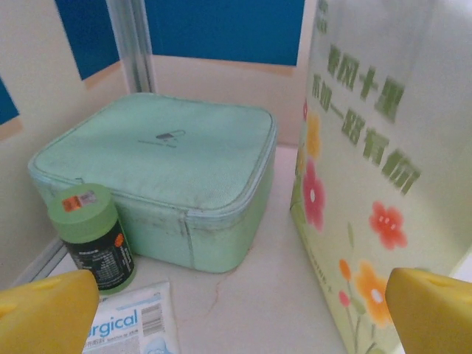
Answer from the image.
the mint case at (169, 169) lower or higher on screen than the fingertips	higher
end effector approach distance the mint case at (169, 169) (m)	0.20
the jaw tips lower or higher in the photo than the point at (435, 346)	higher
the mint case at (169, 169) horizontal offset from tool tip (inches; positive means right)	-3
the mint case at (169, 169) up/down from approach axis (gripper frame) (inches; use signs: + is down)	2
